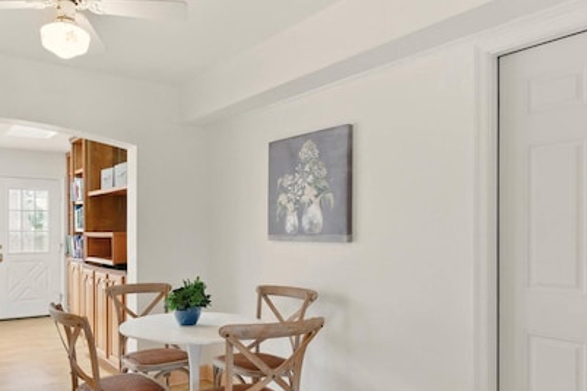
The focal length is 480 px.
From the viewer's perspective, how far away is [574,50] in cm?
227

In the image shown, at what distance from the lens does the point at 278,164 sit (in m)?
3.47

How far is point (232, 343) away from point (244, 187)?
79.7 inches

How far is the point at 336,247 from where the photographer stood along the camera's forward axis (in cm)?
305

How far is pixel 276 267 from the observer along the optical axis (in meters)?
3.48

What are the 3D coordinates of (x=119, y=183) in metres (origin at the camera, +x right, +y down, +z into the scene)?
(-1.60, -0.11, 4.29)

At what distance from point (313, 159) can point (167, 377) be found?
167cm

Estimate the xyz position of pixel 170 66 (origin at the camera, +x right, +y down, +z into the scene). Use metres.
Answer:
(-0.93, -0.95, 3.61)

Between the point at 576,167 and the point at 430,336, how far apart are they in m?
1.01

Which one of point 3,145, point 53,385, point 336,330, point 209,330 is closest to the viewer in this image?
point 209,330

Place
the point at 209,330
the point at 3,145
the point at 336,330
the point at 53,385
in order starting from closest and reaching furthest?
1. the point at 209,330
2. the point at 336,330
3. the point at 53,385
4. the point at 3,145

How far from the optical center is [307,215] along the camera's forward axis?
10.6 ft

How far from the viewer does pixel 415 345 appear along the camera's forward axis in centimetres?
259

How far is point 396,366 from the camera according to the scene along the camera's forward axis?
8.76ft

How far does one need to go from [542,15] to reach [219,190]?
2.58 m

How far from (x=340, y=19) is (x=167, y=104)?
1.85 metres

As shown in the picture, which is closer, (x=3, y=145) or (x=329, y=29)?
(x=329, y=29)

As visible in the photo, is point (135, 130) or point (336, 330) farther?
point (135, 130)

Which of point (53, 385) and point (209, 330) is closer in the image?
point (209, 330)

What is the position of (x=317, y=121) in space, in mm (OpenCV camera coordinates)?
(142, -468, 3235)

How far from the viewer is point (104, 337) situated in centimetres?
420

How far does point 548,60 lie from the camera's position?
235cm

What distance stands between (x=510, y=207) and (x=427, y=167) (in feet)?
1.44
